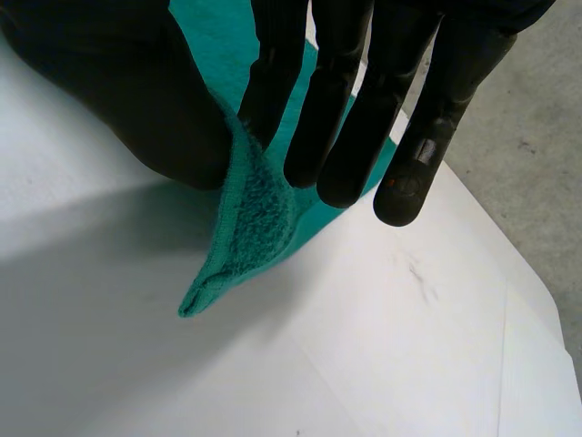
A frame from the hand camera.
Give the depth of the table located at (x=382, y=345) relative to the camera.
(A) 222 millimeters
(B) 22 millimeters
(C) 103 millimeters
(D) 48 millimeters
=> (A)
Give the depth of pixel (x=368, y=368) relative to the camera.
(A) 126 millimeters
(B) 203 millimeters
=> (B)
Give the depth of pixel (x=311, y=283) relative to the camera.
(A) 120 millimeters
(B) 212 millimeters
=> (B)
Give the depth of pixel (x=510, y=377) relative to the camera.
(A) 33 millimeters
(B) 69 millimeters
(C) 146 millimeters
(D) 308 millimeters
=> (D)
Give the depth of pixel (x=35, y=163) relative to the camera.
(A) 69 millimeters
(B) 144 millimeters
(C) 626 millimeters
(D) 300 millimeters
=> (B)
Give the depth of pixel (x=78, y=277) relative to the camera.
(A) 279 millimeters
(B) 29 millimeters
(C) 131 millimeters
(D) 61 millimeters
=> (C)
